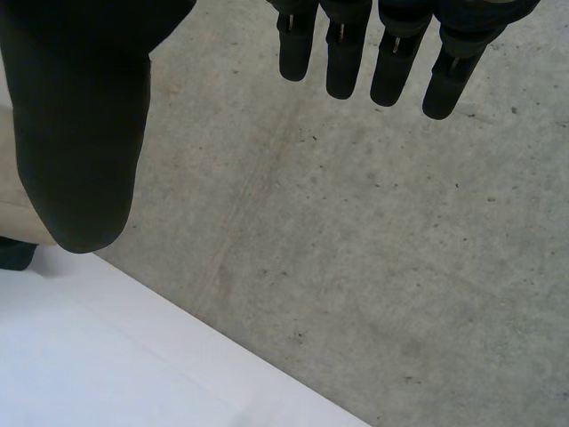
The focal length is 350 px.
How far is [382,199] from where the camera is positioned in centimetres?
62.9

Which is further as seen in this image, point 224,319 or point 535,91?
point 224,319

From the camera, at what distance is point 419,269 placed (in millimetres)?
608

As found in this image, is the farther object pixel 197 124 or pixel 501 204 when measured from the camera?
pixel 197 124

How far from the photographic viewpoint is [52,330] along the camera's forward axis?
48.1 centimetres

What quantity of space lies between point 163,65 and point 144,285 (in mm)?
479

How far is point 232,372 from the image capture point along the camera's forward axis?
58.4cm

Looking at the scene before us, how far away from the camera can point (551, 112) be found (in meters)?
0.56

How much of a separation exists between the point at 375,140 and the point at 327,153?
0.09 metres

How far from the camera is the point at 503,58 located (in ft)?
1.92

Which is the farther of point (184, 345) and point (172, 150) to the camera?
point (172, 150)

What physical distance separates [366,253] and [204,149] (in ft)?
1.26

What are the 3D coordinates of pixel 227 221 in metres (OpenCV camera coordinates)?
(-0.109, 0.023, 0.708)

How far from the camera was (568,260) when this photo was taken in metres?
0.55

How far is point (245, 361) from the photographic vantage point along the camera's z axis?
25.05 inches

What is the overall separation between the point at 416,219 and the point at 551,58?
1.103 ft

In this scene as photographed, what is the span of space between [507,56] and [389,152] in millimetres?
245

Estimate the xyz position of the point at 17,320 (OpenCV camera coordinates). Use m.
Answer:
(-0.356, 0.148, 0.467)

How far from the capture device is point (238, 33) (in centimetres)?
71.6

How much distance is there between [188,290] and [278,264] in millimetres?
203

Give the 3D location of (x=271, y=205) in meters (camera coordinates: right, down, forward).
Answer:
(-0.019, -0.011, 0.685)
